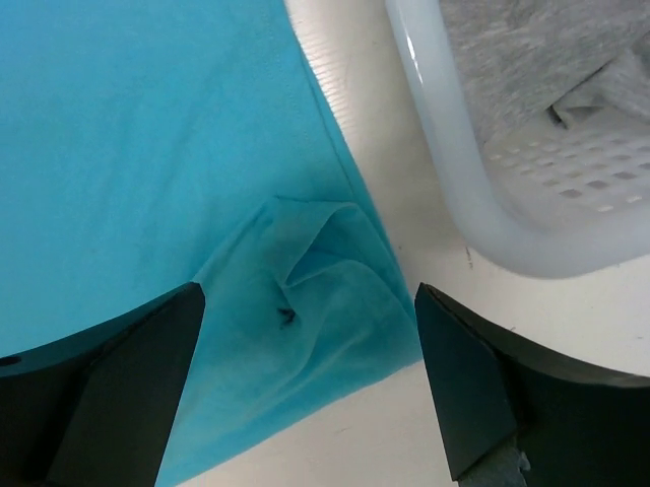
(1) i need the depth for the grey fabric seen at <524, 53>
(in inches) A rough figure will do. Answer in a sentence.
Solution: The grey fabric seen at <524, 53> sits about 7 inches away.
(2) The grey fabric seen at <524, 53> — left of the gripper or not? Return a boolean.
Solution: false
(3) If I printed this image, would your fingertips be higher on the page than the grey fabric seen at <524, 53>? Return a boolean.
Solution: False.
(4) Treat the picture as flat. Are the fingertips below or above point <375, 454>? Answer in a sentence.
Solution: The fingertips appear above point <375, 454> in the picture.
